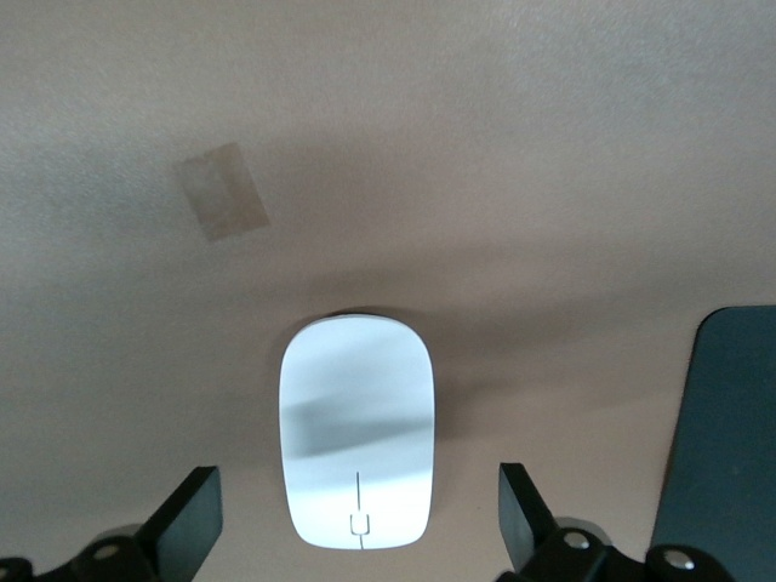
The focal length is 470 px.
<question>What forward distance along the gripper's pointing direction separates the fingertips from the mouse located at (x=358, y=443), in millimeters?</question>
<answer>22 millimeters</answer>
